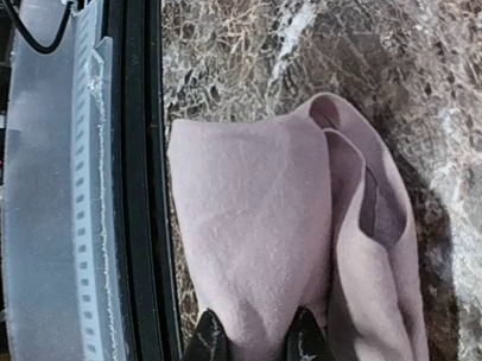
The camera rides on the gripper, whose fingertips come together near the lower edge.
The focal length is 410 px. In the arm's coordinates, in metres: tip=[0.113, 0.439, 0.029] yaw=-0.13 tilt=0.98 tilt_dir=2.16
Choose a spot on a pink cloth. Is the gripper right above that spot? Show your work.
Pink cloth: at (293, 206)
Spot straight below the gripper: (308, 332)
Gap right in the picture ≈ 0.019 m (as if seen from straight overhead; perspective puts the point's pixel left of the landing spot)
Gap up in the picture ≈ 0.035 m
Picture right, in the arm's axes = (cos(yaw), sin(yaw)) = (cos(-0.13), sin(-0.13)) = (0.992, -0.130)
Picture up, in the arm's axes = (-sin(yaw), cos(yaw)) = (0.130, 0.992)
Move = gap right · picture right + gap up · picture up = 0.019 · (0.992, -0.130) + 0.035 · (0.130, 0.992) = (0.023, 0.032) m
Goal = tip + move = (0.113, 0.439) + (0.023, 0.032) = (0.136, 0.471) m
Distance to move = √(0.023² + 0.032²) = 0.039 m
Lined up (within 0.02 m)? 0.039 ≥ 0.02, so no
